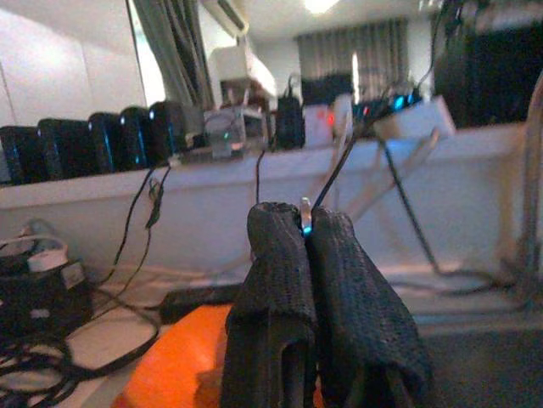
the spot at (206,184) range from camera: 0.536 m
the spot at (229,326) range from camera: 0.063 m
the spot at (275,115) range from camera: 0.567 m
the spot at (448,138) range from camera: 0.454 m
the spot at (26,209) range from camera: 0.622 m
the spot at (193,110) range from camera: 0.673 m
